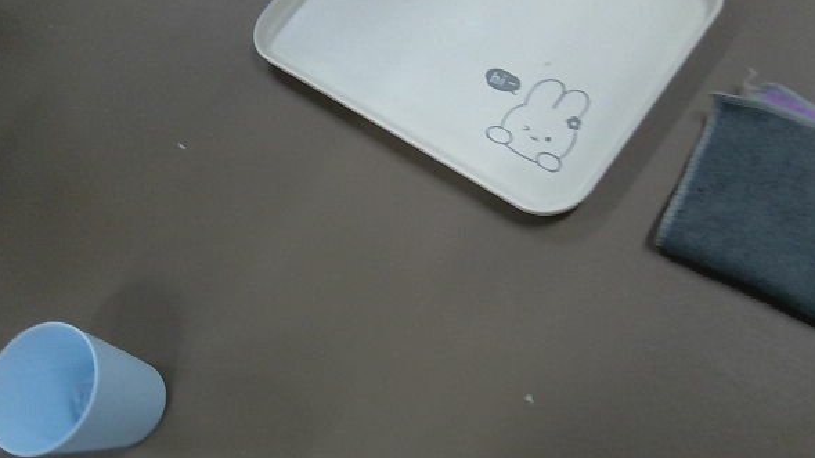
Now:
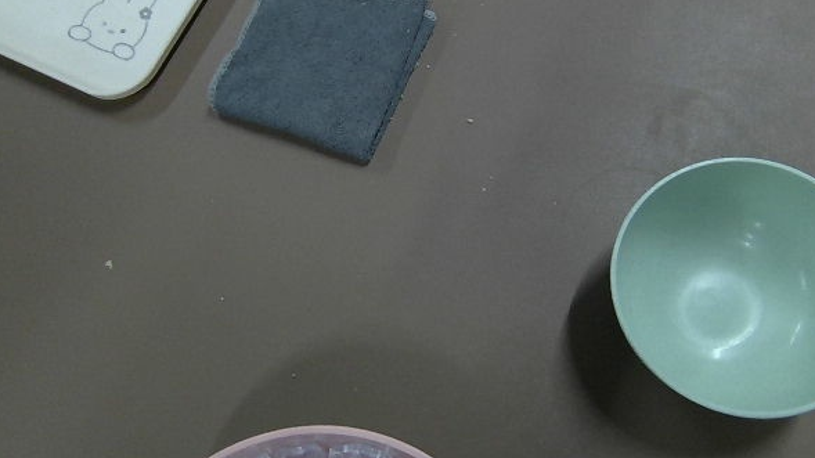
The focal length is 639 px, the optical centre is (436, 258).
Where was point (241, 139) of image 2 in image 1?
[687, 281]
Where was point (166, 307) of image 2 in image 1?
out of view
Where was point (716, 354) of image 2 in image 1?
out of view
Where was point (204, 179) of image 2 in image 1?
[643, 321]
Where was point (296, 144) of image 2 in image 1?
[756, 299]
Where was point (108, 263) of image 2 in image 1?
[529, 397]
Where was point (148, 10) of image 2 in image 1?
[577, 119]
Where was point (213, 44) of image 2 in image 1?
[651, 167]
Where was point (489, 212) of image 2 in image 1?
out of view
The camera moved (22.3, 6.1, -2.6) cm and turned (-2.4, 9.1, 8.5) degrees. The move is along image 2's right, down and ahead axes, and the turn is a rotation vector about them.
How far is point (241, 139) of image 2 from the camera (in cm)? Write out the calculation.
Match in image 1: (687, 281)
Lens distortion: small
With the camera's turn undone = (687, 281) rotated by (2.4, -9.1, -8.5) degrees = (575, 226)
Shift in x = 575 - 241 = 334 px
Pixels from centre = 575 - 436 = 139 px
Depth = (focal length × move right - pixels from centre × move ahead) / shift = (639 × 22.3 - 139 × (-2.6)) / 334 = (14249.7 - (-361.4)) / 334 = 14611.1 / 334 = 43.7 cm
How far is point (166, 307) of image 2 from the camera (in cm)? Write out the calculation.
Match in image 1: out of view, so can't triangulate
Depth by eye ≈ 41.0 cm
